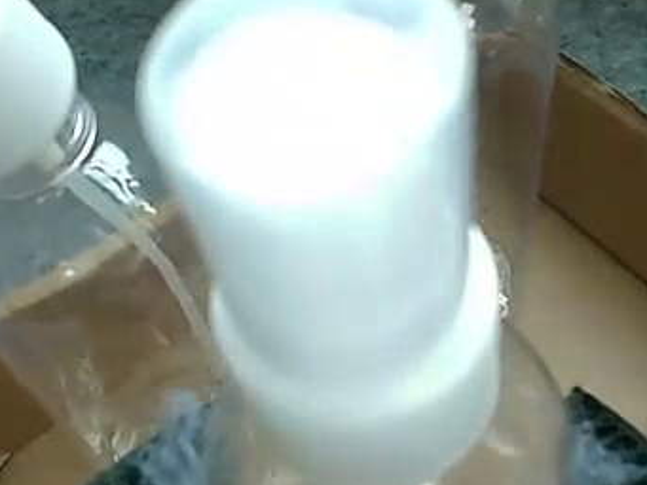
Query: which one is more distant the point at (217, 478) or the point at (577, 213)
Result: the point at (577, 213)
Query: Give me the range from the camera to the point at (621, 213). I need it in m.
Result: around 0.196 metres
Query: Checking: how far is the point at (598, 277) from my camera right now? I need it in m.
Result: around 0.204 metres
Query: What's the range from the camera to the point at (627, 391)? I need it in m.
Result: around 0.186 metres
Query: Does the point at (604, 279) sit beyond the 0.5 metres mark from the camera?
Result: no
Query: what is distance of the point at (572, 309) to the camera
I need it in m.
Result: around 0.199 metres
